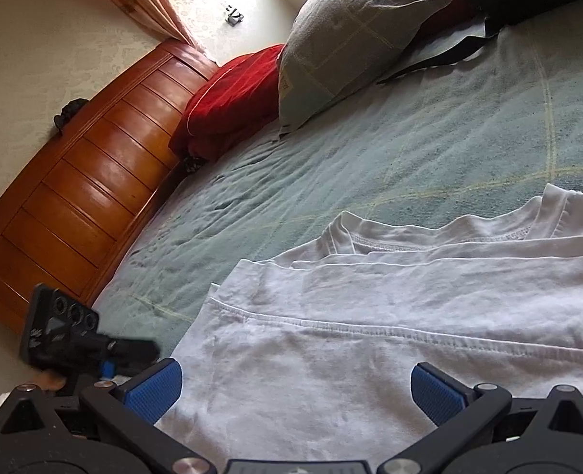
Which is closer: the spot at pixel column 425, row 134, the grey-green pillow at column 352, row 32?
spot at pixel column 425, row 134

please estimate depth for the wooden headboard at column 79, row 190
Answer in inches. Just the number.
46.5

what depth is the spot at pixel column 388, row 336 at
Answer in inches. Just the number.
7.3

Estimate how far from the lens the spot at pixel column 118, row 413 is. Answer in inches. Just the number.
2.7

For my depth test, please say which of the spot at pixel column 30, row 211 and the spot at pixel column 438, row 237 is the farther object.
spot at pixel column 30, row 211

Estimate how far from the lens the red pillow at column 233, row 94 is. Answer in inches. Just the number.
40.6

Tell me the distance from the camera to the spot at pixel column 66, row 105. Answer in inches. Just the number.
47.9

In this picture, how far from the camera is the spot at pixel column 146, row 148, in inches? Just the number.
54.1

